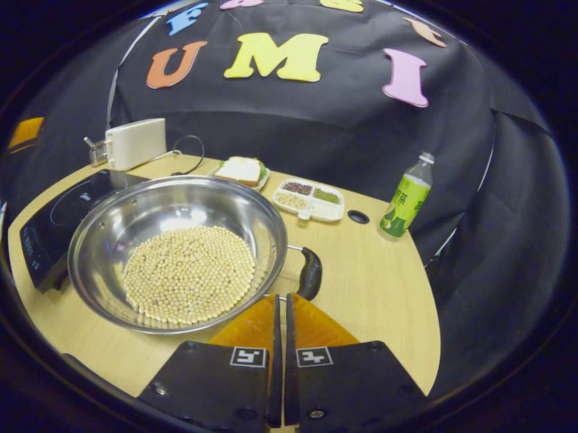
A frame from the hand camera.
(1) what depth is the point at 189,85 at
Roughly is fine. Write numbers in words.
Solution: Five hundred thirty-six millimetres.
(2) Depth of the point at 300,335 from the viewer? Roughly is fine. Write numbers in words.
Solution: Eighty-six millimetres.
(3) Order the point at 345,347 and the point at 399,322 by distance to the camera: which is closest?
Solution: The point at 345,347.
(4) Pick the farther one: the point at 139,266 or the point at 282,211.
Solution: The point at 282,211.
